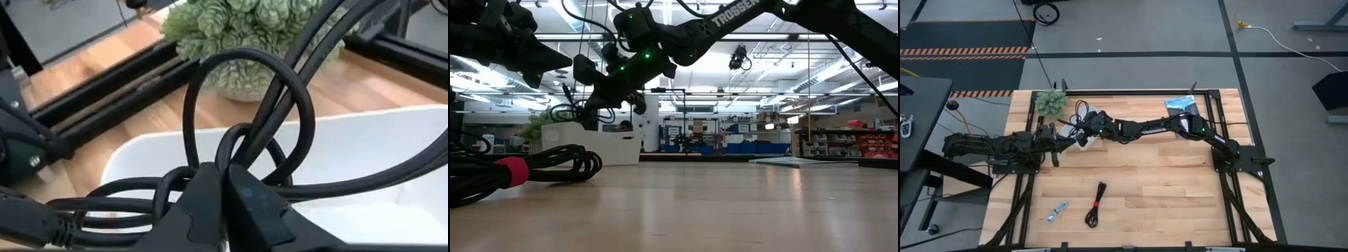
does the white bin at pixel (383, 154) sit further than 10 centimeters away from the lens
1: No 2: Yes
2
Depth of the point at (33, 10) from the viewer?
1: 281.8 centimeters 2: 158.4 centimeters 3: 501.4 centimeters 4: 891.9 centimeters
1
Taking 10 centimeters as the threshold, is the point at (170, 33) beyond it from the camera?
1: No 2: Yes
2
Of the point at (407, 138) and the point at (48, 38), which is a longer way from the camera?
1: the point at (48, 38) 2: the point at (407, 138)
1
